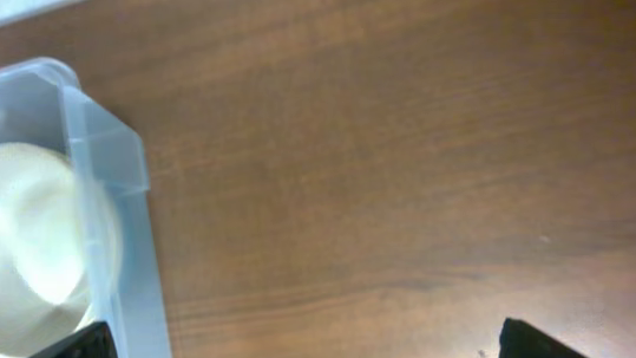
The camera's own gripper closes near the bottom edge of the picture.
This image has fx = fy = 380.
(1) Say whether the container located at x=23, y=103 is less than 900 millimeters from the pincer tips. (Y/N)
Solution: Y
